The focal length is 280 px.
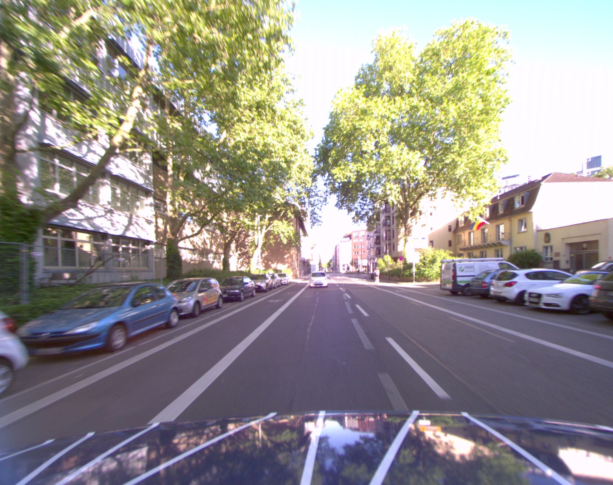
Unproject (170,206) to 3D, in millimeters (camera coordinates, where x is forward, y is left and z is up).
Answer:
(18751, 8688, 2218)

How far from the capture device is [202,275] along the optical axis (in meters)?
22.3

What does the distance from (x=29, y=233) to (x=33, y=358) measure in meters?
6.38

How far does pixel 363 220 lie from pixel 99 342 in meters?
45.1

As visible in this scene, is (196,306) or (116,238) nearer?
(196,306)

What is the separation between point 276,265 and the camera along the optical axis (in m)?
49.0

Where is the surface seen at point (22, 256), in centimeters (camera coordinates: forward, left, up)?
(852, 817, -46)

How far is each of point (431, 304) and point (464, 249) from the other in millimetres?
36573

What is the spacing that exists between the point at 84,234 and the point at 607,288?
23.3 meters

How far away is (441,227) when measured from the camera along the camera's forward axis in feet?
157

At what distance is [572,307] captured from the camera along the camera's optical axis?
8123 millimetres

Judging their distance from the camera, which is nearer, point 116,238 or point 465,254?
point 116,238

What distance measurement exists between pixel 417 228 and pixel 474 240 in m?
9.80

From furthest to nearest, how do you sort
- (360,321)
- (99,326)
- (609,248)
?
(609,248)
(360,321)
(99,326)

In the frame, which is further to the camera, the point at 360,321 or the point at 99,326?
the point at 360,321

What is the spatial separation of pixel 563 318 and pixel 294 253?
1737 inches

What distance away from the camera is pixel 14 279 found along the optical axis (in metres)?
9.06

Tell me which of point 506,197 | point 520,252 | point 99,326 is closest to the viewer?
point 99,326

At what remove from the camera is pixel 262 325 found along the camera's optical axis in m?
8.48

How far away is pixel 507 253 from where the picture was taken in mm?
33433

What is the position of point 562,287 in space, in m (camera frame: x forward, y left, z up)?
(8.98, -8.93, -1.57)

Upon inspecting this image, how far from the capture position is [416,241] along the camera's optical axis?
29360mm

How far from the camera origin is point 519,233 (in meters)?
31.8
